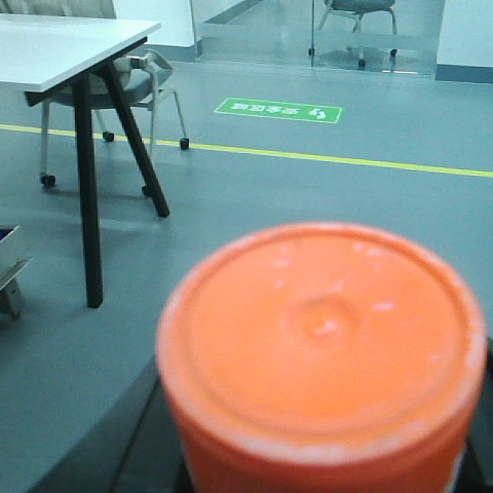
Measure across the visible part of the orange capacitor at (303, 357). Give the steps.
Actual size ≈ 5.0 cm
Edges: (157, 357), (486, 357)
Apparent size = 486 − 157 = 329 px
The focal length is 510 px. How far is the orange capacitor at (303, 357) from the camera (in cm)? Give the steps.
Distance = focal length × actual size ÷ apparent size = 510 × 5.0 ÷ 329 = 7.8 cm
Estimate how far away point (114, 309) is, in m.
1.581
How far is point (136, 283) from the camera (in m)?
1.689
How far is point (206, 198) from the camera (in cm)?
218.3
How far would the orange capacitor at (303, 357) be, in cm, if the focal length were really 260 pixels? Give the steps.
Distance = focal length × actual size ÷ apparent size = 260 × 5.0 ÷ 329 = 4.0 cm
